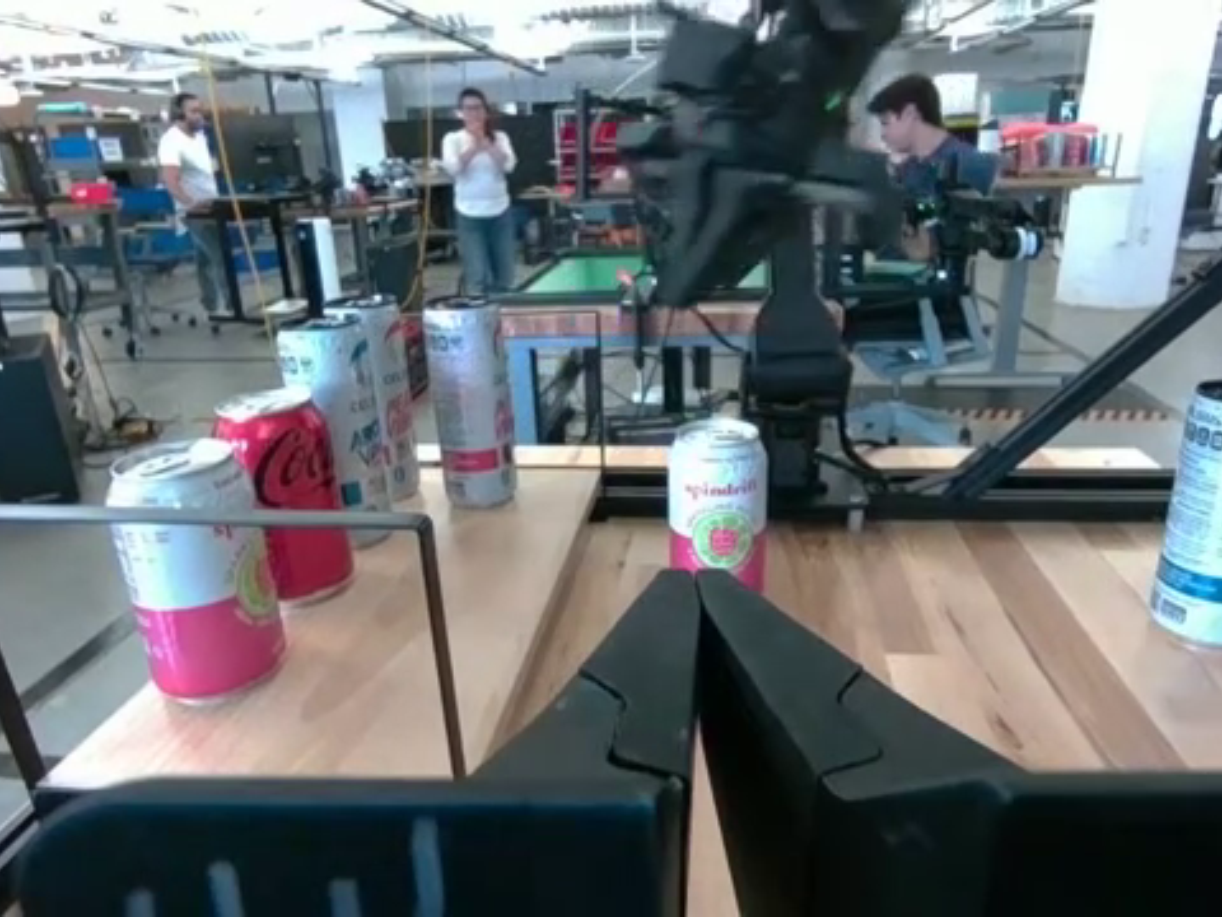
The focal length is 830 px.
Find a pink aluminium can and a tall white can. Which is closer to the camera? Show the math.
Pink aluminium can: pixel (714, 459), depth ~ 52.7 cm
Tall white can: pixel (375, 309), depth ~ 59.5 cm
Depths: 52.7 < 59.5
Answer: pink aluminium can
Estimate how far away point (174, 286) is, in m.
5.132
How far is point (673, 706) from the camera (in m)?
0.068
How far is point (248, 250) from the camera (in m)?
4.437
